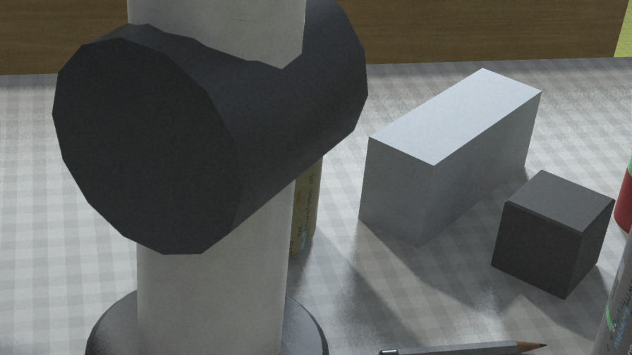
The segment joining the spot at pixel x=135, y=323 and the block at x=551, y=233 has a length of 259 millimetres.
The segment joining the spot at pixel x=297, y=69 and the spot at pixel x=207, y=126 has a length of 54 millimetres.
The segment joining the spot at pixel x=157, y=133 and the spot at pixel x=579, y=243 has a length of 311 millimetres.
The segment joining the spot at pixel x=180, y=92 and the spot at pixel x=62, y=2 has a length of 634 millimetres.
